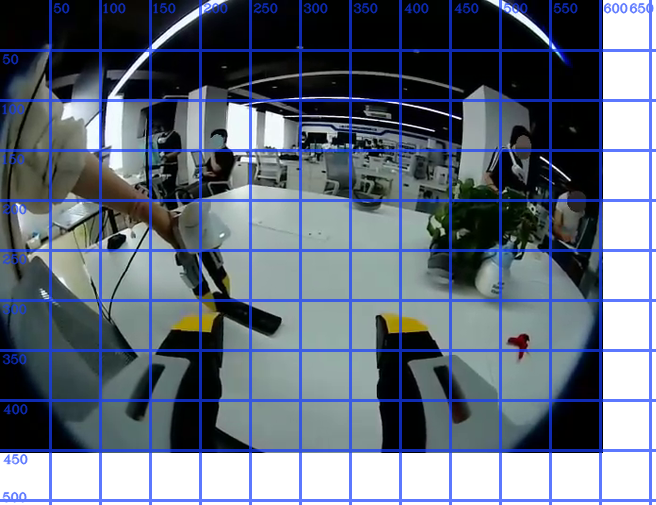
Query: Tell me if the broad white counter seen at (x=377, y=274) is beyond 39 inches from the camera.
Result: Nope.
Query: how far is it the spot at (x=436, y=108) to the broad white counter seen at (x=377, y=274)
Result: 193.1 inches.
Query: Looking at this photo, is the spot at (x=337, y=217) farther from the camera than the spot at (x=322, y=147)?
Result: Nope.
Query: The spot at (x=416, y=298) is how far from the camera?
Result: 15.0 inches.
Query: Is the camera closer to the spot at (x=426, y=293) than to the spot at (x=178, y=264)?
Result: Nope.
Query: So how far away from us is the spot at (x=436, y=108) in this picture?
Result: 124.5 inches.
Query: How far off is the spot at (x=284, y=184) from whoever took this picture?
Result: 121.0 inches.
